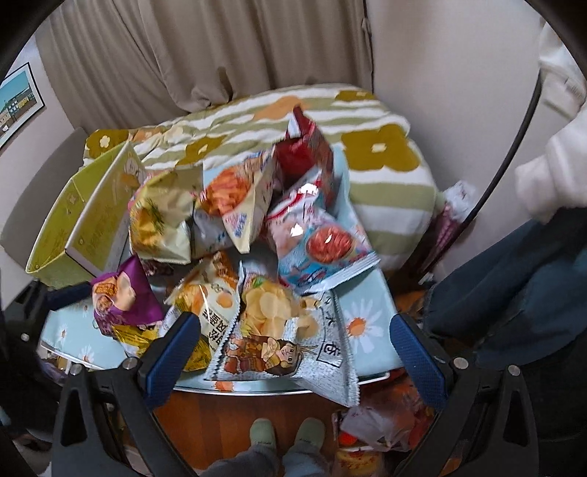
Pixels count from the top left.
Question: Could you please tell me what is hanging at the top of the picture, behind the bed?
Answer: Those are greyish-beige curtains.

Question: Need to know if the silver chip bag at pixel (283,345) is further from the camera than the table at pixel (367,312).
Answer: No

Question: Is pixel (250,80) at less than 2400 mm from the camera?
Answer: Yes

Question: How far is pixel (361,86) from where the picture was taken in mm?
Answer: 1078 mm

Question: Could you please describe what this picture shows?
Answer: A wide-angle view of a bedroom shows a small table covered with colourful, crumpled snack packets and a green box, with a striped bed and curtains behind it and dark gripper parts at the edges.

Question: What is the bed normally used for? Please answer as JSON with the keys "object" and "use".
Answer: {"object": "bed", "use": "sleeping or resting"}

